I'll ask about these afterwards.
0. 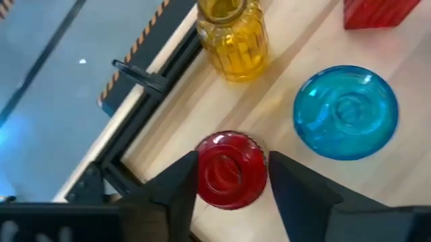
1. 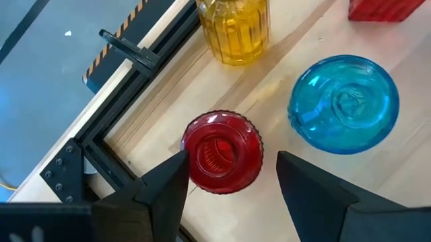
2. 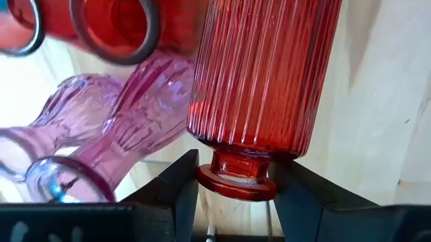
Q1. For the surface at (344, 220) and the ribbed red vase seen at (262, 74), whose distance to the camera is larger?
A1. the ribbed red vase seen at (262, 74)

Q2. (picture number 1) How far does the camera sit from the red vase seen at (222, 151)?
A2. 106 mm

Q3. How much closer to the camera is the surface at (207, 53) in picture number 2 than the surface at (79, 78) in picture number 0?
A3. 1281 mm

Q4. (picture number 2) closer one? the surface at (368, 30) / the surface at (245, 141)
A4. the surface at (245, 141)

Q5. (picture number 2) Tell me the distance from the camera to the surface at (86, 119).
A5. 165 mm

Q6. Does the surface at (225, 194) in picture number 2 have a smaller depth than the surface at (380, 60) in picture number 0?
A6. yes

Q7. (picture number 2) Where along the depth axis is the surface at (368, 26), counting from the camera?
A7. 206 mm

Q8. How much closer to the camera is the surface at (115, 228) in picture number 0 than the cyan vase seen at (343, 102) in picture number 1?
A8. 103 mm

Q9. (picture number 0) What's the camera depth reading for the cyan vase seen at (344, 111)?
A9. 143 mm

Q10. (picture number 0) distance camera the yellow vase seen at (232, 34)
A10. 164 mm

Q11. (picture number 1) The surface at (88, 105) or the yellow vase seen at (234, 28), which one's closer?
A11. the yellow vase seen at (234, 28)

